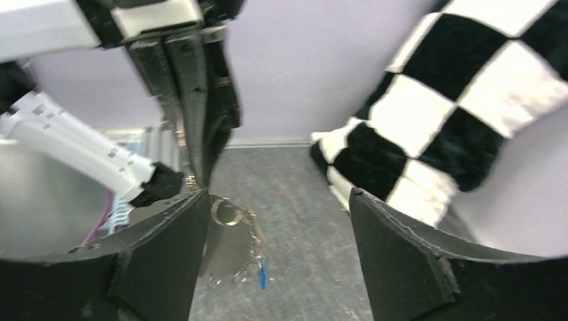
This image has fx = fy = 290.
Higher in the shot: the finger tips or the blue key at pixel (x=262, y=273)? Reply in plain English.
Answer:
In the shot, the finger tips appear higher than the blue key at pixel (x=262, y=273).
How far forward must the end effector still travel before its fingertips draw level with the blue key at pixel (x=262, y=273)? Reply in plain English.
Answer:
In the gripper's forward direction, the gap from the tips to the blue key at pixel (x=262, y=273) measures 10.0 cm.
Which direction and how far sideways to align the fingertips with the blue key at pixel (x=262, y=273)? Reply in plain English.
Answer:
The left/right gap between the gripper fingers and the blue key at pixel (x=262, y=273) measures 3.7 cm left.
